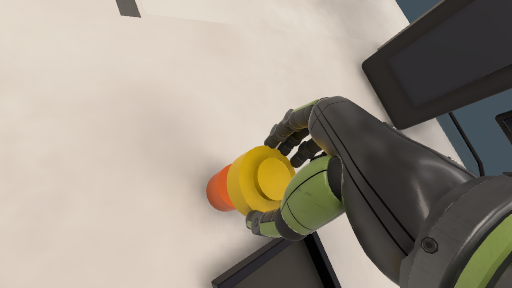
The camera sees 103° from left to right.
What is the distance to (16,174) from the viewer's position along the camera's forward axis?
20.8cm

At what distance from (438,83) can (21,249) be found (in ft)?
2.69

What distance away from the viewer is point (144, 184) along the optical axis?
260 millimetres

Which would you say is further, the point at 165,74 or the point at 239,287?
the point at 165,74

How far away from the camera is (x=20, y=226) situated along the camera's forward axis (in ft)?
0.65

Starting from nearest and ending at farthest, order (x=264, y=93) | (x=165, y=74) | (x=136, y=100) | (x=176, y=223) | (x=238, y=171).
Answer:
(x=238, y=171)
(x=176, y=223)
(x=136, y=100)
(x=165, y=74)
(x=264, y=93)

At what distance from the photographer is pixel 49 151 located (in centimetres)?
22.7

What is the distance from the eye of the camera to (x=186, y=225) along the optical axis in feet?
0.87

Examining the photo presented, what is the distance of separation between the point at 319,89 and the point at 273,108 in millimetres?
179

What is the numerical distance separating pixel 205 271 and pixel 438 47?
2.349ft

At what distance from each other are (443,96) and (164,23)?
685 mm

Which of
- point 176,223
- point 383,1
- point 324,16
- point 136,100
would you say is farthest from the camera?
point 383,1

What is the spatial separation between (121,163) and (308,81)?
0.44 m

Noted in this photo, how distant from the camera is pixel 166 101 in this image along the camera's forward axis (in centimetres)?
31.4

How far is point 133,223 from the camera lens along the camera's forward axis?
0.24 meters

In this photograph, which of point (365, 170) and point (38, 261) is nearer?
point (365, 170)

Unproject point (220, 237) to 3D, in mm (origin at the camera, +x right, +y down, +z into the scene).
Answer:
(-49, 129, 282)

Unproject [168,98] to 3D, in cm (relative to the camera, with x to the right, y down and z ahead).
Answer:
(-13.6, -7.1, 31.7)

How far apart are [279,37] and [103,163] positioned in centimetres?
47.3

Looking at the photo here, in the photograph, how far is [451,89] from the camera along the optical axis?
517 millimetres

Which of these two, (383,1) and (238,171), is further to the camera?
(383,1)

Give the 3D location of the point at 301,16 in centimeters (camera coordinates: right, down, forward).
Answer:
(13.8, -38.7, 61.8)

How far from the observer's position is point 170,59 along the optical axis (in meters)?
0.34
